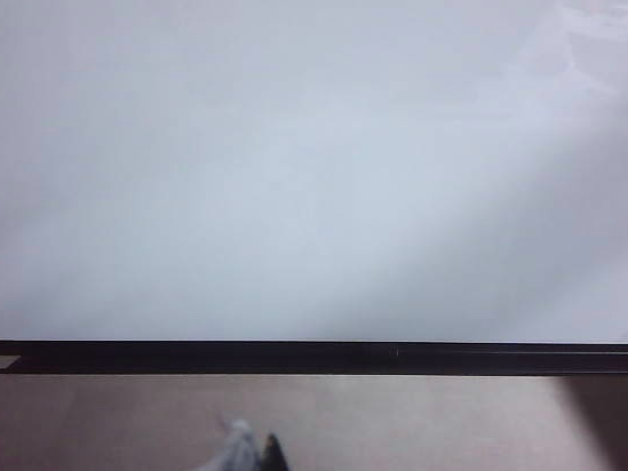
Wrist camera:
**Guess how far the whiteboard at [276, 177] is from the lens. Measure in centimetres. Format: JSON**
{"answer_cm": 39.7}

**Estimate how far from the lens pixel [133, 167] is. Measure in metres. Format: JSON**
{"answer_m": 0.392}

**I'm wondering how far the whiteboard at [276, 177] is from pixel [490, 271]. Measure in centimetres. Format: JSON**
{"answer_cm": 19.6}

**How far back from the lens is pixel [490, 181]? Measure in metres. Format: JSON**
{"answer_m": 0.400}

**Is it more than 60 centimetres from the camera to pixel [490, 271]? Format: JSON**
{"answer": false}

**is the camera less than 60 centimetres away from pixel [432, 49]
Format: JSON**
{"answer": true}

